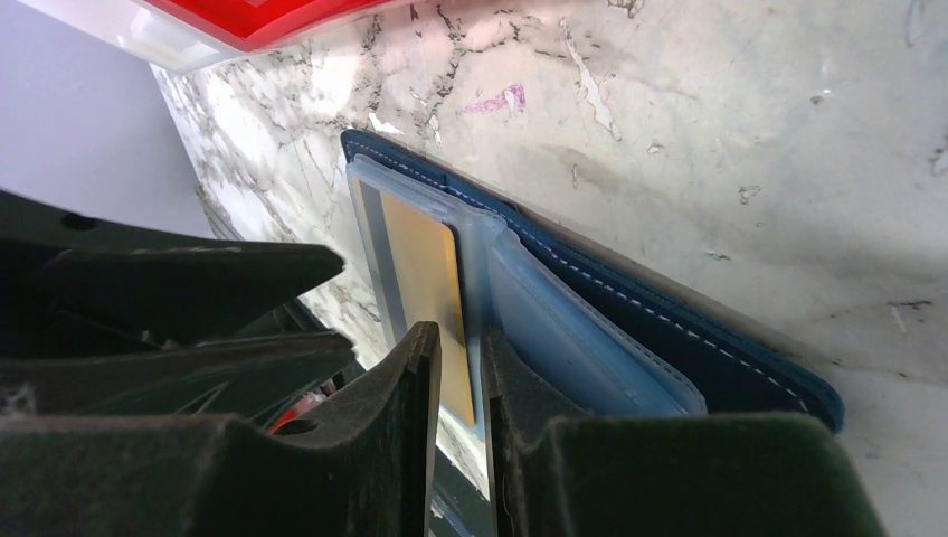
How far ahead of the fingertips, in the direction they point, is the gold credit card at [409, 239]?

~2.2 cm

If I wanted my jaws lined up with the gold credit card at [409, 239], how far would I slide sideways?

1.5 cm left

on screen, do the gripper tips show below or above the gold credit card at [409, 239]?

below

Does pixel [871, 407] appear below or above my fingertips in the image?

below

